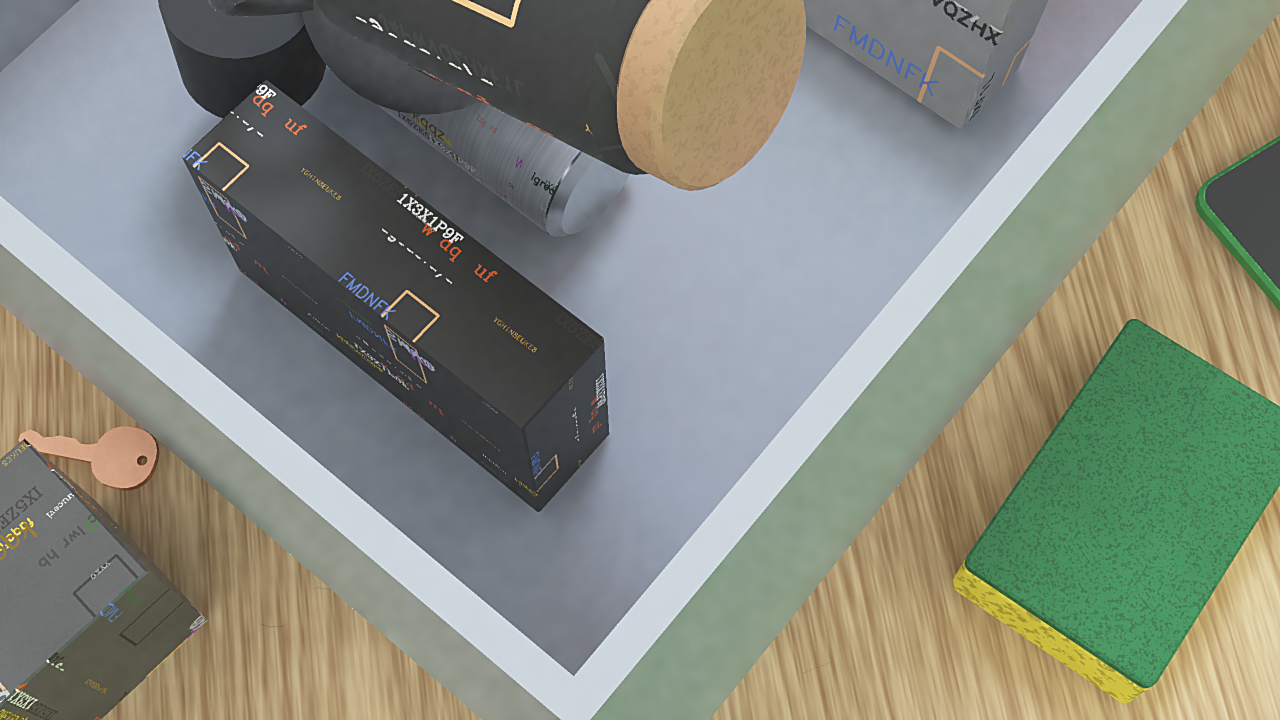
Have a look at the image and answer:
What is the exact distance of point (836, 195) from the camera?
0.650m

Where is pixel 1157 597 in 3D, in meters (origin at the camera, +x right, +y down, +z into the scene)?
(0.174, 0.080, 0.556)

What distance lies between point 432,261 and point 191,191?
160 millimetres

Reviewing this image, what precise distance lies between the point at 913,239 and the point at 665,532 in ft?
0.499

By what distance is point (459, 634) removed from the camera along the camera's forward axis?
372 mm

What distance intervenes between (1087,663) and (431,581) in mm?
281

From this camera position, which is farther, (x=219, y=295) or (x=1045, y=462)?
(x=219, y=295)

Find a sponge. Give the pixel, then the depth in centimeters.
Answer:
(1129, 512), 56.7 centimeters

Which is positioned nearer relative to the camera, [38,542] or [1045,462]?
[38,542]

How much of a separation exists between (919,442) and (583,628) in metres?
0.136

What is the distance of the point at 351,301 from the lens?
55.3 cm

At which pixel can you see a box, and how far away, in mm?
[405,294], 543 mm

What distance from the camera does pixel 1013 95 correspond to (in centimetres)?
66.5

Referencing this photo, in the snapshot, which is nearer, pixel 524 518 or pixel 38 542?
pixel 38 542

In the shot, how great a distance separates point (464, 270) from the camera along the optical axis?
0.546 m

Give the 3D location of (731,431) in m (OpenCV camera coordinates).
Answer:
(0.034, 0.027, 0.615)

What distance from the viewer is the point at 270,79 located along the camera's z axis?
59.5 cm

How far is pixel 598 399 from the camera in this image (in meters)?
0.574

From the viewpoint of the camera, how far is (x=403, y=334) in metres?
0.538
